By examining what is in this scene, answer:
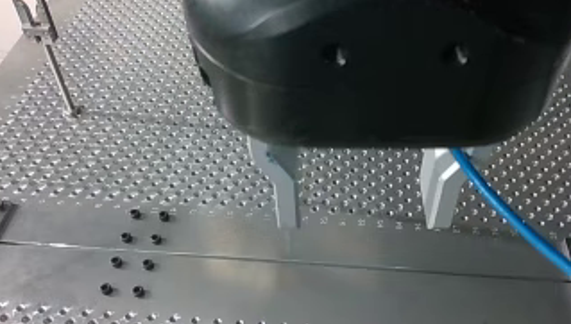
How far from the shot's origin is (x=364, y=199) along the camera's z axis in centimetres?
59.2

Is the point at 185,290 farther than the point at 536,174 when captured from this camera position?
No

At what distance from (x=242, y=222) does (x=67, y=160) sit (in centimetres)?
22.5

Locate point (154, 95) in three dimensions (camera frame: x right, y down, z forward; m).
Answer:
(-0.168, -0.085, 0.722)

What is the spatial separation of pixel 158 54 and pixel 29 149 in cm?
22.1

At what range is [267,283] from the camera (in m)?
0.522

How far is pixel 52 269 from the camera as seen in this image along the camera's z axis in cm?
53.9

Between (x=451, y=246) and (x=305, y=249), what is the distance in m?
0.151

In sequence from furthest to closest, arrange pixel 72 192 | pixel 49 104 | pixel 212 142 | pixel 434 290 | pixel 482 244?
pixel 49 104 → pixel 212 142 → pixel 72 192 → pixel 482 244 → pixel 434 290

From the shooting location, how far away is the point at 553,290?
50.6 cm

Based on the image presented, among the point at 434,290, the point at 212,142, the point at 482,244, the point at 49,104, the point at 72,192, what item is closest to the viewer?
the point at 434,290

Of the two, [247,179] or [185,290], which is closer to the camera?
[185,290]

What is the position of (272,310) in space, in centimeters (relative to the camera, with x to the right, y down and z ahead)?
(-1.2, 13.8, 50.1)

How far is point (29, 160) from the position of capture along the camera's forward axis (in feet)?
2.112

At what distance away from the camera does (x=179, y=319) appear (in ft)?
1.631

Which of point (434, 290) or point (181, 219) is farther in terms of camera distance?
point (181, 219)

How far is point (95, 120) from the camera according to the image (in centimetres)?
68.8

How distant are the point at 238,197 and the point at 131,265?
131mm

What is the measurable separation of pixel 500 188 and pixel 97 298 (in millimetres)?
434

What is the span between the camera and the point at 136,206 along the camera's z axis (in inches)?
23.30

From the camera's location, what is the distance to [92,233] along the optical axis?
0.568 m

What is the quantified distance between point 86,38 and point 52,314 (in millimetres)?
446

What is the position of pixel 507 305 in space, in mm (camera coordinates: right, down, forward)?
(209, 135, 496)
